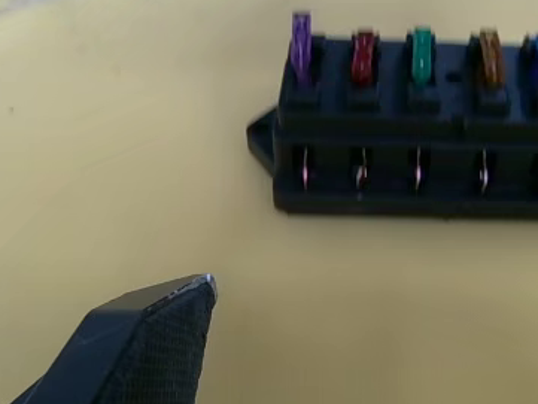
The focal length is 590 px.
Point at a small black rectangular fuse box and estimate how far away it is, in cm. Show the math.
Pixel: (413, 125)
Edge pixels: (437, 215), (450, 44)
Apparent span = √((450 - 437)² + (215 - 44)²) = 171 px
Actual span ≈ 4.8 cm
Depth = focal length · actual span / apparent span = 590 · 4.8 / 171 = 16.6 cm
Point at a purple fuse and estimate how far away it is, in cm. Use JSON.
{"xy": [301, 48], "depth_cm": 15.8}
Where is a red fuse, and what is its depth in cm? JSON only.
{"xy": [364, 40], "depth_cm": 16.0}
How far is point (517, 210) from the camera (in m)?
0.163
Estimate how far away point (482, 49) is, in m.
0.156
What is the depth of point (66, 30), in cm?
21.9
